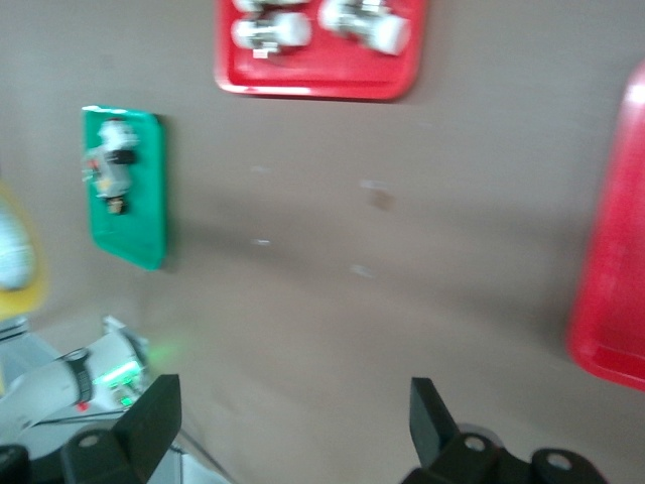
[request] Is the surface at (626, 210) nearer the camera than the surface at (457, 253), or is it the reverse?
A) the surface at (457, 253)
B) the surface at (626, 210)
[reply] B
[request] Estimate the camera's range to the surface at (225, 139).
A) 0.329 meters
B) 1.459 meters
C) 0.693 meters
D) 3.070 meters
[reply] C
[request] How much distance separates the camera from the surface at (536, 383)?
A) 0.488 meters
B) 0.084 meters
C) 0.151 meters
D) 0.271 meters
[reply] A
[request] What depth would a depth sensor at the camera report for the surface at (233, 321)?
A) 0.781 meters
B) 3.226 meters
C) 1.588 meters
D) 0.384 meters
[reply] A
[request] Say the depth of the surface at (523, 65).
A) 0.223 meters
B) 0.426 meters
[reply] B
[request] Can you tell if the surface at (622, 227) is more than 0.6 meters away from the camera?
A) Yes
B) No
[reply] B
